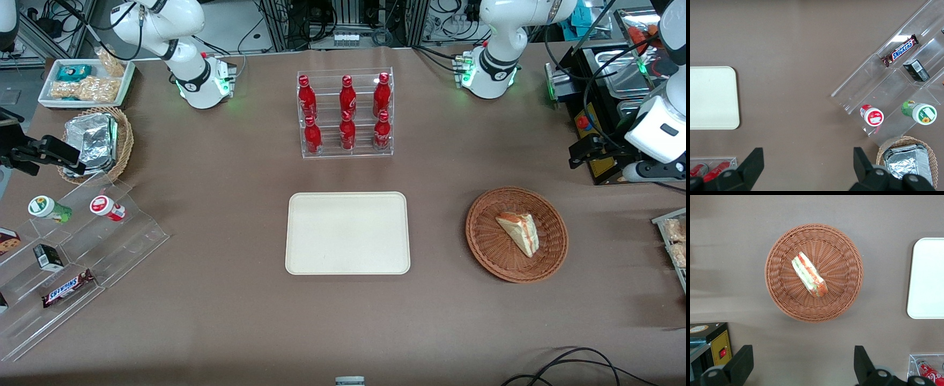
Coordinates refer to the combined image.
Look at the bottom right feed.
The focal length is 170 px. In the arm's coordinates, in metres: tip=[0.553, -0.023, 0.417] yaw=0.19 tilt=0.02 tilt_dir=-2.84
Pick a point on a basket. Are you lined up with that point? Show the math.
Basket: pixel (839, 268)
Where the gripper would land: (814, 293)
Gap right in the image ~ 0.075 m
Gap up in the image ~ 0.063 m
Image right, in the arm's axes = (cos(yaw), sin(yaw)) = (cos(0.19), sin(0.19)) = (0.982, 0.189)
Image up, in the arm's axes = (-sin(yaw), cos(yaw)) = (-0.189, 0.982)
Move = gap right * image right + gap up * image up = 0.075 * (0.982, 0.189) + 0.063 * (-0.189, 0.982) = (0.062, 0.076) m
New position = tip + move = (0.553, -0.023) + (0.062, 0.076) = (0.615, 0.053) m
Length of the move = sqrt(0.062**2 + 0.076**2) = 0.098 m
Lined up (within 0.02 m)? 0.098 >= 0.02, so no
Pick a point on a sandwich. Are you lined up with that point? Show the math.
Sandwich: pixel (809, 275)
Where the gripper would land: (814, 293)
Gap right in the image ~ -0.015 m
Gap up in the image ~ 0.049 m
Image right, in the arm's axes = (cos(yaw), sin(yaw)) = (cos(0.19), sin(0.19)) = (0.982, 0.189)
Image up, in the arm's axes = (-sin(yaw), cos(yaw)) = (-0.189, 0.982)
Move = gap right * image right + gap up * image up = -0.015 * (0.982, 0.189) + 0.049 * (-0.189, 0.982) = (-0.024, 0.045) m
New position = tip + move = (0.553, -0.023) + (-0.024, 0.045) = (0.529, 0.022) m
Length of the move = sqrt((-0.024)**2 + 0.045**2) = 0.051 m
Lined up (within 0.02 m)? 0.051 >= 0.02, so no
